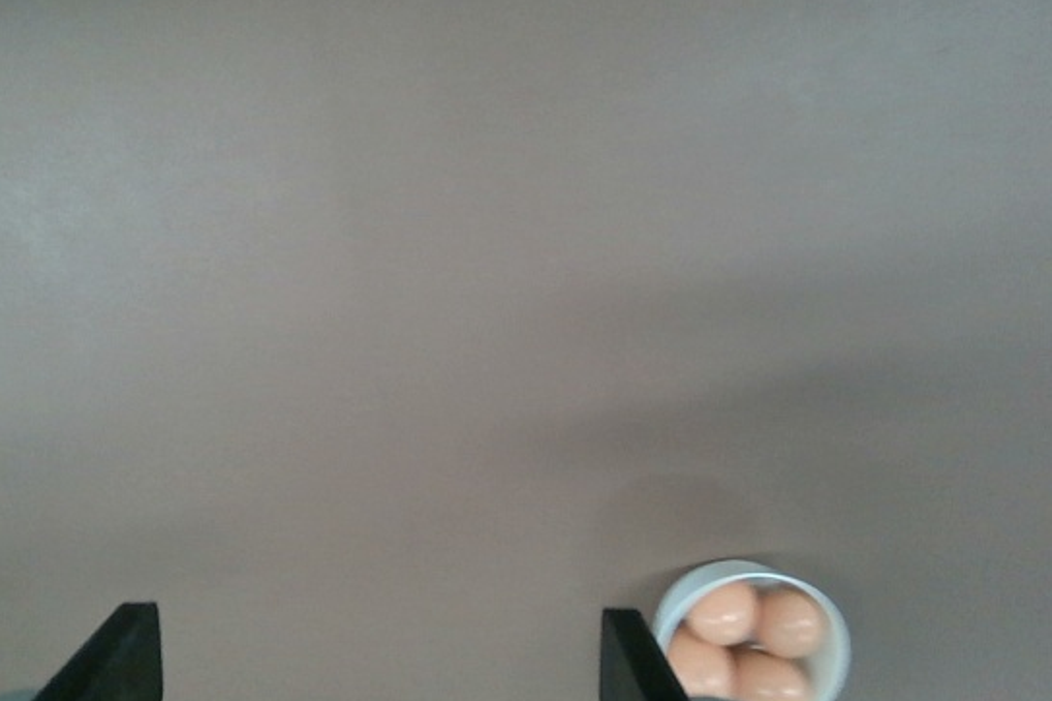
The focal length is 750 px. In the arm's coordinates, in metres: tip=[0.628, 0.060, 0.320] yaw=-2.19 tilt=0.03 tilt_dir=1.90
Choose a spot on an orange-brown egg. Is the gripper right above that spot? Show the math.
Orange-brown egg: at (770, 682)
Spot straight below the gripper: (424, 371)
Error right in the picture ≈ 0.214 m
Error up in the picture ≈ -0.192 m
Picture right, in the arm's axes = (cos(yaw), sin(yaw)) = (cos(-2.19), sin(-2.19)) = (-0.580, -0.814)
Picture up, in the arm's axes = (-sin(yaw), cos(yaw)) = (0.814, -0.580)
Move = error right × picture right + error up × picture up = 0.214 × (-0.580, -0.814) + (-0.192) × (0.814, -0.580) = (-0.280, -0.063) m
Goal = tip + move = (0.628, 0.060) + (-0.280, -0.063) = (0.348, -0.003) m
Distance to move = √((-0.280)² + (-0.063)²) = 0.287 m
Lined up (within 0.02 m)? 0.287 ≥ 0.02, so no
